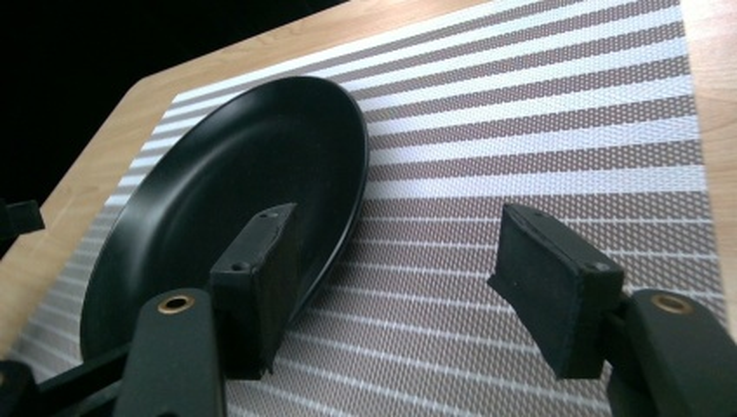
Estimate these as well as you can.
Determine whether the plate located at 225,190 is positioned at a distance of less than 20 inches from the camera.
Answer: Yes.
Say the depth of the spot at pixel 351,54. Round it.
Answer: 11 inches.
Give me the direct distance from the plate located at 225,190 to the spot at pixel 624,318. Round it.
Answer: 10 inches.
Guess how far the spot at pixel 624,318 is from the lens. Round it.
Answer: 3 inches.
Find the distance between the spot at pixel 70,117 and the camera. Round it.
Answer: 39 inches.
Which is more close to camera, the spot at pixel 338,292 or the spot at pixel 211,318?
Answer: The spot at pixel 211,318.
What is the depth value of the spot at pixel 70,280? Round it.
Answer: 13 inches.
